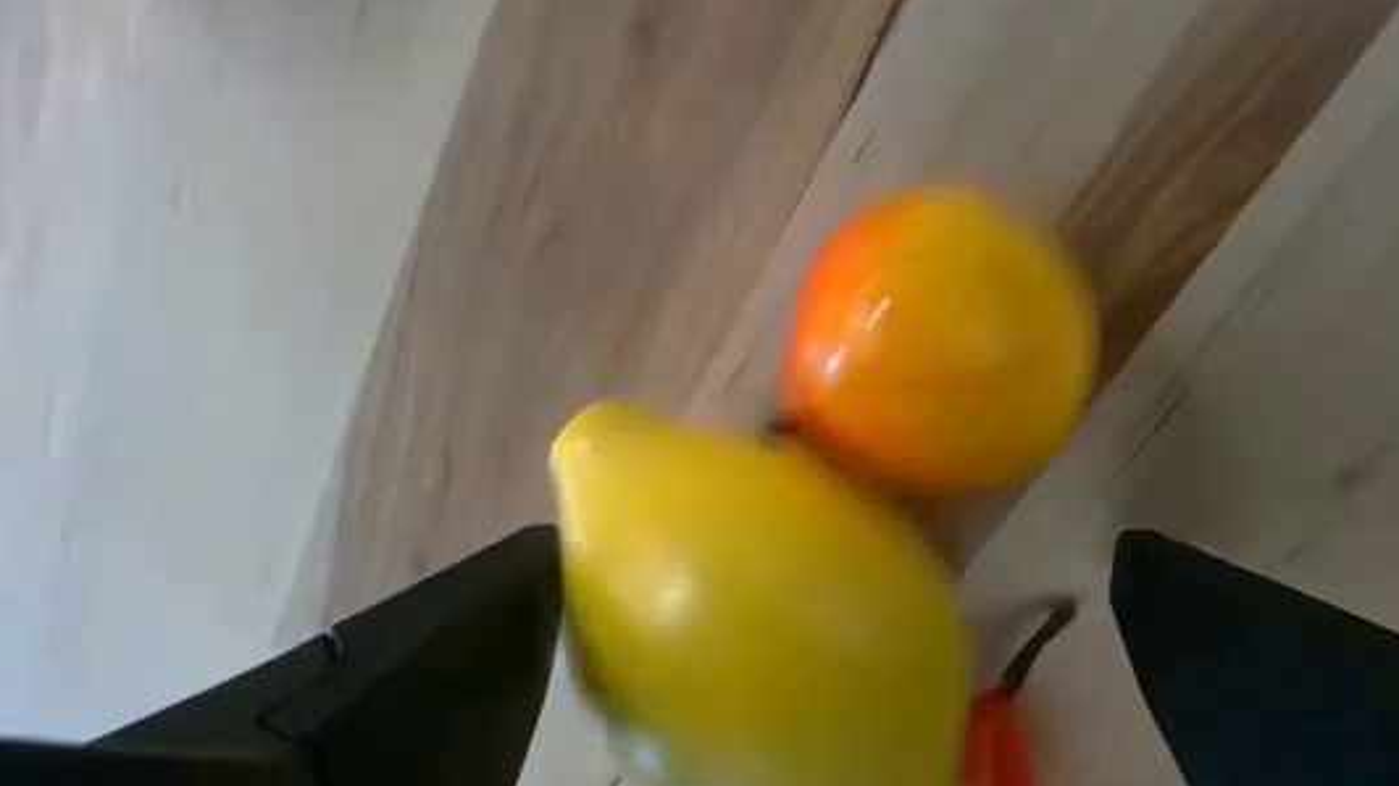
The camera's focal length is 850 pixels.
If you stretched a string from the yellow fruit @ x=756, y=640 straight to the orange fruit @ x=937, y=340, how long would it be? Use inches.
roughly 1.4 inches
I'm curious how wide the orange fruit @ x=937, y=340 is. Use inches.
I'd say 1.3 inches.
